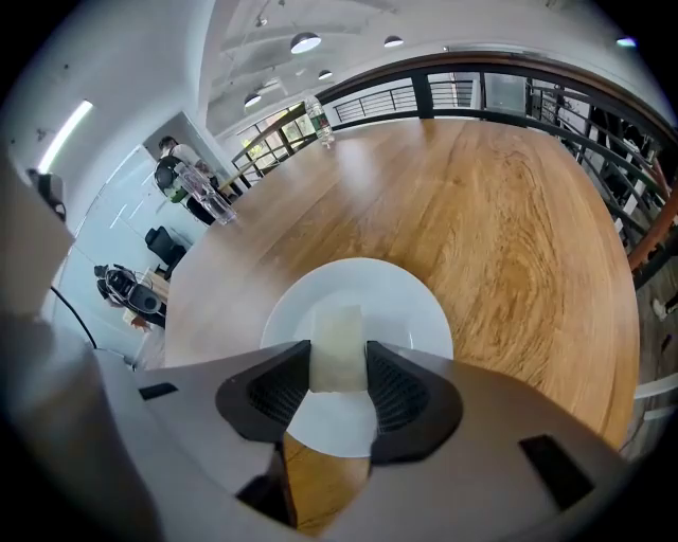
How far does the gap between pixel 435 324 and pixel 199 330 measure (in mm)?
323

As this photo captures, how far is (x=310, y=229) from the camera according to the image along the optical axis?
0.225 meters

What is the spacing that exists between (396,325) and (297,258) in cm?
14.3

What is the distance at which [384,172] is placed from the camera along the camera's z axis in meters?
0.243

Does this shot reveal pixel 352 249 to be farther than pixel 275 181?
No

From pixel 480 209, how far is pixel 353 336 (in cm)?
17.8

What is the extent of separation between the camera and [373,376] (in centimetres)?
8.5

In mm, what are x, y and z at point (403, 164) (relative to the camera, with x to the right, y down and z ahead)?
(107, -171, 236)

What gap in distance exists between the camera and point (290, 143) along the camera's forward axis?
1.191 metres

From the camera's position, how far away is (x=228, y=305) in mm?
206

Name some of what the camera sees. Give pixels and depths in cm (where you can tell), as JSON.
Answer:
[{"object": "white plate", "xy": [416, 307], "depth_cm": 10.5}, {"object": "railing", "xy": [477, 90]}]

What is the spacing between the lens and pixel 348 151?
38.0 centimetres

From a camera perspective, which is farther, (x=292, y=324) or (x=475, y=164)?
(x=475, y=164)

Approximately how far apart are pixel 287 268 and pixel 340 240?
0.247 ft

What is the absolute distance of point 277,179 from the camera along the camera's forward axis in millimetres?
491

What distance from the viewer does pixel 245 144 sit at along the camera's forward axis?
3722 millimetres

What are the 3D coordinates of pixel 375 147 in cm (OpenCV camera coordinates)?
(8.6, -28.4, 33.1)

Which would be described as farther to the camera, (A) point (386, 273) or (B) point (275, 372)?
(A) point (386, 273)
